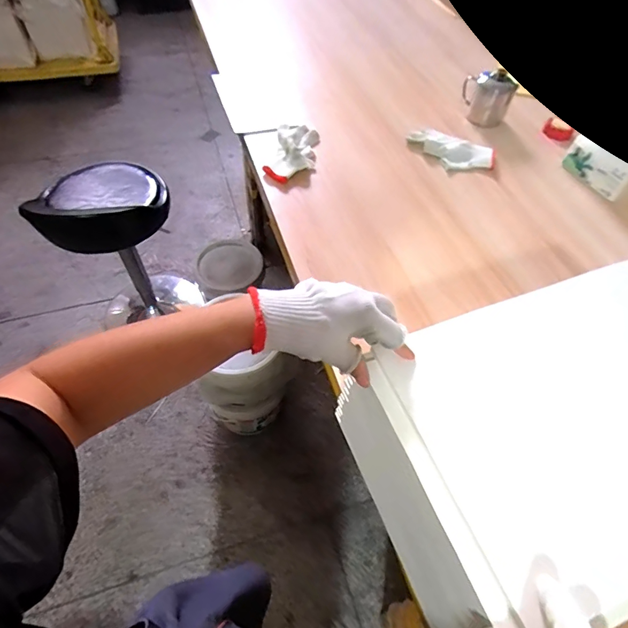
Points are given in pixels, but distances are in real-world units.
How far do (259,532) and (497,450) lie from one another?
1.024 metres

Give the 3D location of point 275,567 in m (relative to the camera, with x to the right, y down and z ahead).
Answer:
(-0.107, 0.700, 1.166)

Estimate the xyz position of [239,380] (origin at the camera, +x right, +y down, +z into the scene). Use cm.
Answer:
(-18.1, 16.0, 102.3)

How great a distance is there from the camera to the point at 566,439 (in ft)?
1.339

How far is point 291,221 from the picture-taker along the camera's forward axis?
80.6 cm

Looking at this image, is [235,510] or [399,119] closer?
[399,119]

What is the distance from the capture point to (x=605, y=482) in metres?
0.385

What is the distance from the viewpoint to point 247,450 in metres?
1.367

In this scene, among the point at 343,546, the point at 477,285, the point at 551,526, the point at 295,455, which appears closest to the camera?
the point at 551,526

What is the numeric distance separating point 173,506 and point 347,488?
1.721ft

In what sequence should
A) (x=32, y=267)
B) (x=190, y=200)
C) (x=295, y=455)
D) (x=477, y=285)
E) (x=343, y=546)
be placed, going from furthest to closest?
1. (x=190, y=200)
2. (x=32, y=267)
3. (x=295, y=455)
4. (x=343, y=546)
5. (x=477, y=285)

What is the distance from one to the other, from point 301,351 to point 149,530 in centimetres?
112.7

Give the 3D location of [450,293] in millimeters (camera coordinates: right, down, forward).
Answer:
(241, -36, 747)

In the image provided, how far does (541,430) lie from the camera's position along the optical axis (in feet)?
1.357

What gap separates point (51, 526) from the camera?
270 mm

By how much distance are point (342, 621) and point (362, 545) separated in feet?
0.627

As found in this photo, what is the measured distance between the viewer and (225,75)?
3.458 feet

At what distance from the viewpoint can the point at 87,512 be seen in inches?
47.74

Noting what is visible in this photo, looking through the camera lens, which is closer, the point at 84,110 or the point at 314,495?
the point at 314,495

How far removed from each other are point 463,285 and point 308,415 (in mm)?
824

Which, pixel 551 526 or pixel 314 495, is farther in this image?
pixel 314 495

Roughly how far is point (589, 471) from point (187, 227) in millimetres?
1801

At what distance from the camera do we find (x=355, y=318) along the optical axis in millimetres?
368
